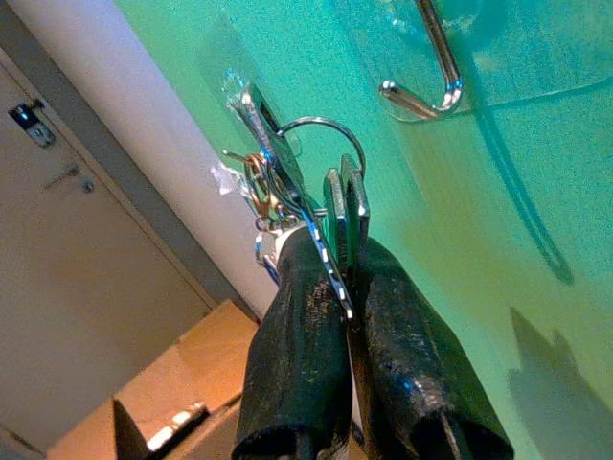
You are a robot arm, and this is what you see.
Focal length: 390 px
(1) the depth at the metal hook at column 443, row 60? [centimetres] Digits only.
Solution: 8.6
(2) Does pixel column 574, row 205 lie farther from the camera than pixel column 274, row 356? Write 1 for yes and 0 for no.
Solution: 1
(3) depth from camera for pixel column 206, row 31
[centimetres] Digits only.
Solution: 17.1
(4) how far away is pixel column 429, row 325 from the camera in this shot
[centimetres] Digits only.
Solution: 6.7
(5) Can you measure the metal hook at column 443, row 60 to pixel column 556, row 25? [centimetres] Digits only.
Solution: 2.2
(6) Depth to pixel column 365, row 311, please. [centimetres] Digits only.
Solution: 7.1
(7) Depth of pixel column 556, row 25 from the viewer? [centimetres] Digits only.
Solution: 6.8
